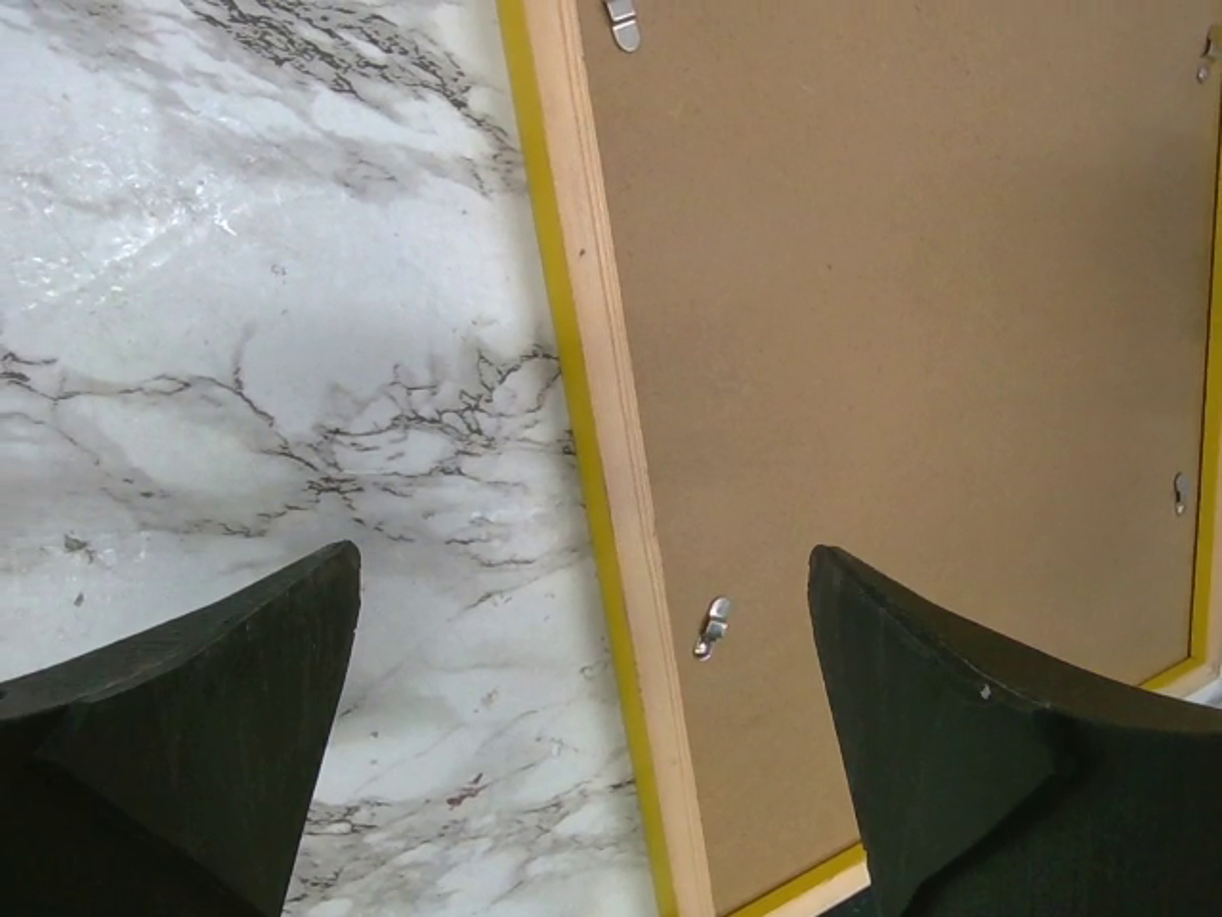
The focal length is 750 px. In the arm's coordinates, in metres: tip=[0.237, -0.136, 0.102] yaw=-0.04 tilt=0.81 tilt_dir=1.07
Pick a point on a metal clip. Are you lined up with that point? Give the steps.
Metal clip: at (625, 37)
Spot straight below the gripper: (470, 484)
Error right in the image ≈ 0.046 m
Error up in the image ≈ 0.131 m
Image right, in the arm's axes = (cos(yaw), sin(yaw)) = (cos(-0.04), sin(-0.04)) = (0.999, -0.040)
Image up, in the arm's axes = (-sin(yaw), cos(yaw)) = (0.040, 0.999)
Move = error right × image right + error up × image up = 0.046 × (0.999, -0.040) + 0.131 × (0.040, 0.999) = (0.051, 0.129) m
Goal = tip + move = (0.237, -0.136) + (0.051, 0.129) = (0.288, -0.007) m
Length of the move = √(0.051² + 0.129²) = 0.139 m
Lined up (within 0.02 m)? 0.139 ≥ 0.02, so no
